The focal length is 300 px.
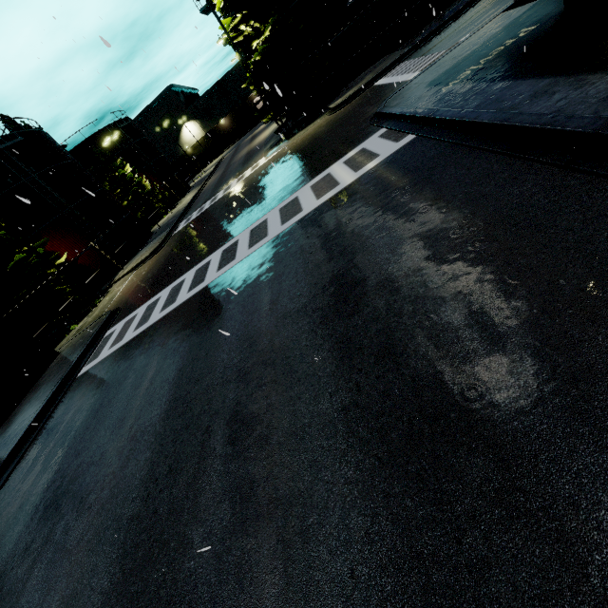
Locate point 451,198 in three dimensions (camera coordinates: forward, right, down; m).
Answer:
(5.42, 2.63, -1.89)

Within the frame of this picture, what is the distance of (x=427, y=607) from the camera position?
7.09 ft

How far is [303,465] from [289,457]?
258 mm

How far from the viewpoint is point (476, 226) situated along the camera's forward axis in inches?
179

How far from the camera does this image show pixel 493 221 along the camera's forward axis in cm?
441

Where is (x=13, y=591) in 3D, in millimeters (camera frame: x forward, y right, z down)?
(5020, -4792, 4745)

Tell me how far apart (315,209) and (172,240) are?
1645 centimetres

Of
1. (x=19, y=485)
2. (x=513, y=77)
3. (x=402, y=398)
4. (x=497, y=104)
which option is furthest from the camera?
(x=19, y=485)

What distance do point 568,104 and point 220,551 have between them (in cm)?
798

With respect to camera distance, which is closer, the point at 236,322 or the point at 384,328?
the point at 384,328

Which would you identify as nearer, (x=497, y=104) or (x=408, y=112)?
(x=497, y=104)

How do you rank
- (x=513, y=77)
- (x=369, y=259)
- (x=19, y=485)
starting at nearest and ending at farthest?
(x=369, y=259), (x=513, y=77), (x=19, y=485)

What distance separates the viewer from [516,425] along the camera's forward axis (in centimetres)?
259

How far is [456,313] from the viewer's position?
3703 millimetres

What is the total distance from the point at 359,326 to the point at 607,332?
2626mm

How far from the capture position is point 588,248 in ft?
10.8

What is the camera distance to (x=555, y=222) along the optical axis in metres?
3.78

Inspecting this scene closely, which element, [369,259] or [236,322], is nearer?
[369,259]

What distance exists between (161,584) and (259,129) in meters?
59.8

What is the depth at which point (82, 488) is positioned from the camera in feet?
19.6

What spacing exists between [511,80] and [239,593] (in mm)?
10015

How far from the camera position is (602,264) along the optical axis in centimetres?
309

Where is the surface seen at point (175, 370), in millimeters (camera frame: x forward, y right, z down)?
(7184, -3042, 1560)
